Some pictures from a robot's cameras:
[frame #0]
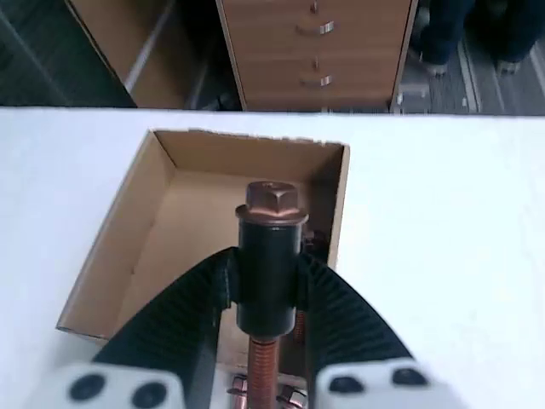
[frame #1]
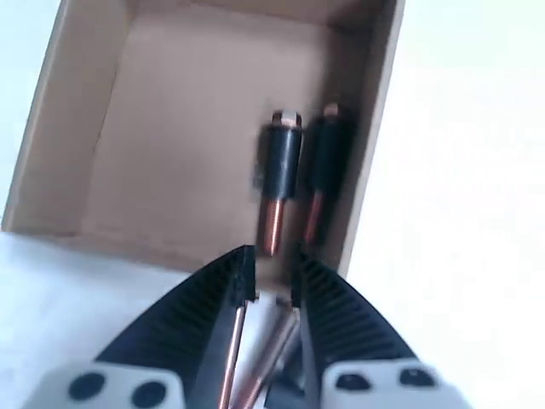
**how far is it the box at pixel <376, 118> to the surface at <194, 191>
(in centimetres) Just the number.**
10.8

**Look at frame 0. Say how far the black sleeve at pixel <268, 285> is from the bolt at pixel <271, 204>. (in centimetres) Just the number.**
2.8

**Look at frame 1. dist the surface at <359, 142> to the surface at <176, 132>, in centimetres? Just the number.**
10.5

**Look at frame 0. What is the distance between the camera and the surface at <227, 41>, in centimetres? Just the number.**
112.9

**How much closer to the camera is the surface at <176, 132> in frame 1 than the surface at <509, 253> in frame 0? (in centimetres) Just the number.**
4.7

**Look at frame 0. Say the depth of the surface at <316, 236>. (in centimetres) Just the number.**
26.5

